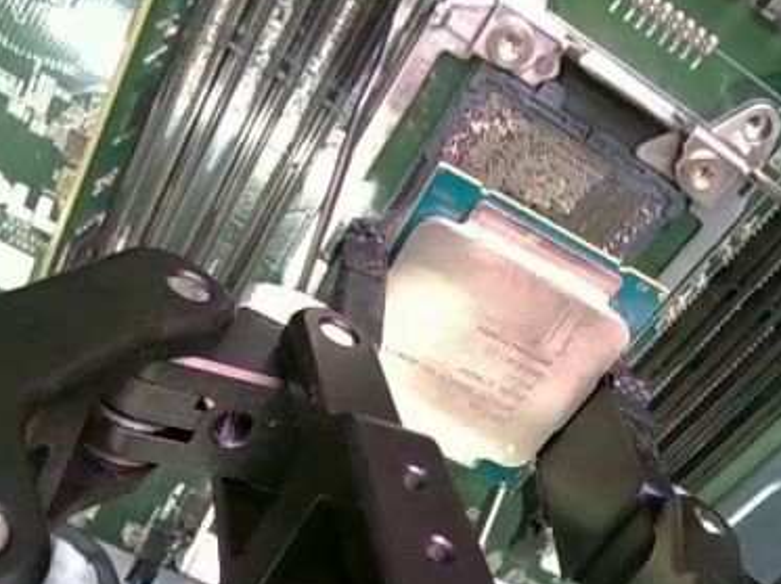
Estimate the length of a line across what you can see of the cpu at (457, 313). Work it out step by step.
True size ≈ 4.2 cm
Edges: (386, 271), (586, 389)
Size in pixels = sqrt((586 - 386)^2 + (389 - 271)^2) = 232 px
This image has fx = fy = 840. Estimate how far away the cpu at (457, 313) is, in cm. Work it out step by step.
Depth = focal length * true size / size in pixels = 840 * 4.2 / 232 = 15.2 cm
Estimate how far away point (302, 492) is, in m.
0.093
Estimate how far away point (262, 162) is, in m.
0.172
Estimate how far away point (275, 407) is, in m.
0.105
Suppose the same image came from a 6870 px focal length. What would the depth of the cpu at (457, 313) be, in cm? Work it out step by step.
Depth = focal length * true size / size in pixels = 6870 * 4.2 / 232 = 124.4 cm
